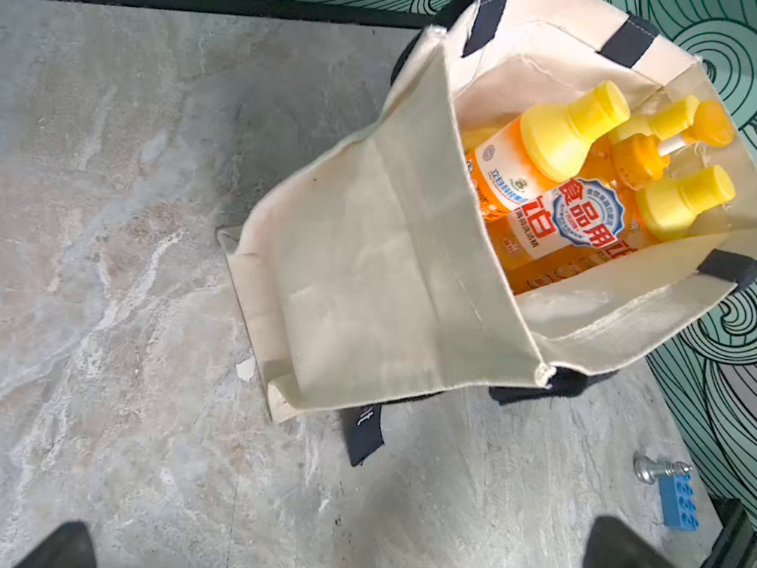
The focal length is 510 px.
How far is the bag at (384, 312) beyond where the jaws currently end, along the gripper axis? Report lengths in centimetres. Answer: Estimated 16.8 centimetres.
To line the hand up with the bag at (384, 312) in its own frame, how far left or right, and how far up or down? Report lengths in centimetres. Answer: You'd move 2.5 centimetres right and 6.5 centimetres down.
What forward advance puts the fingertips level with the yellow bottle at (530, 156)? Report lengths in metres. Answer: 0.277 metres in the pointing direction.
